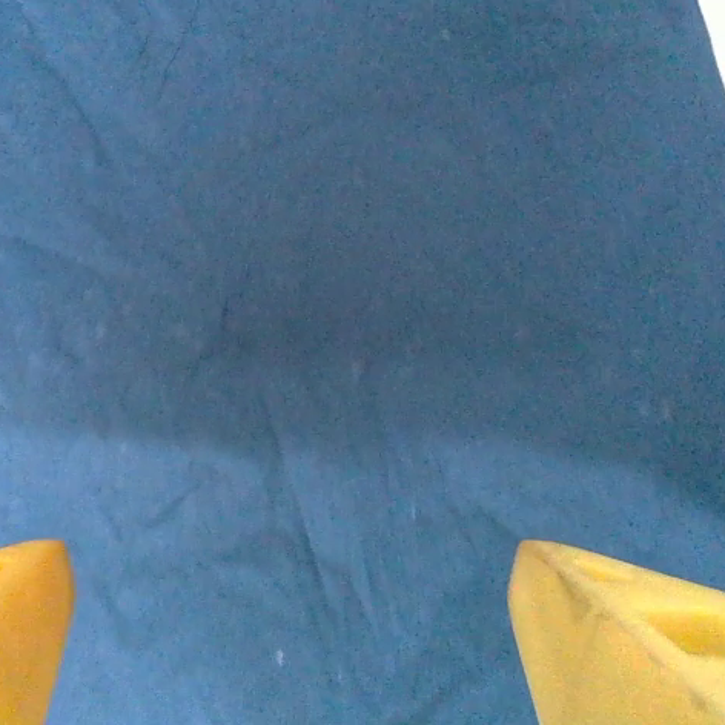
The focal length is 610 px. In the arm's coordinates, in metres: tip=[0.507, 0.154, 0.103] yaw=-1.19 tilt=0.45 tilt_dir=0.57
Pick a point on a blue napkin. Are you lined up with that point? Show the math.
Blue napkin: pixel (286, 295)
Where the gripper would land: (303, 520)
Offset right in the picture ≈ -0.004 m
Offset up in the picture ≈ 0.045 m
Picture right, in the arm's axes = (cos(yaw), sin(yaw)) = (cos(-1.19), sin(-1.19)) = (0.372, -0.928)
Picture up, in the arm's axes = (-sin(yaw), cos(yaw)) = (0.928, 0.372)
Move = offset right × picture right + offset up × picture up = -0.004 × (0.372, -0.928) + 0.045 × (0.928, 0.372) = (0.040, 0.020) m
New position = tip + move = (0.507, 0.154) + (0.040, 0.020) = (0.547, 0.174) m
Distance to move = √(0.040² + 0.020²) = 0.045 m
Lined up (within 0.02 m)? 0.045 ≥ 0.02, so no
